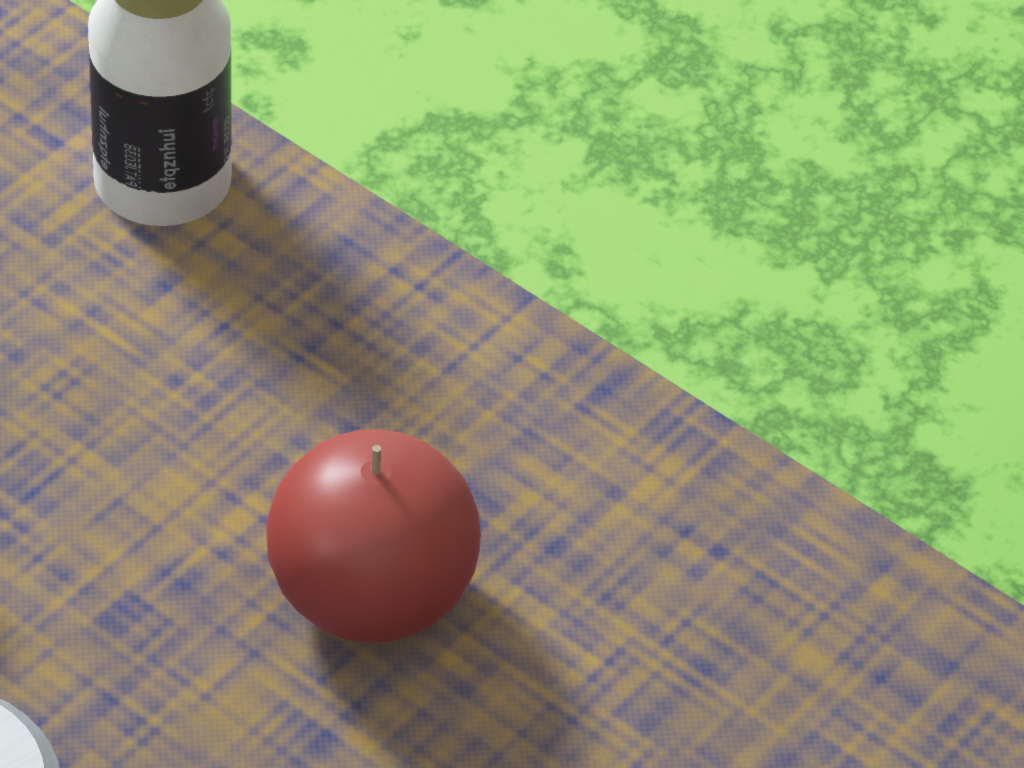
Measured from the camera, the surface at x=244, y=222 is 4.4 ft away.
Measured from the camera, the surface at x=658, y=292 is 8.1 ft away.
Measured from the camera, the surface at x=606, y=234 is 8.2 ft away.
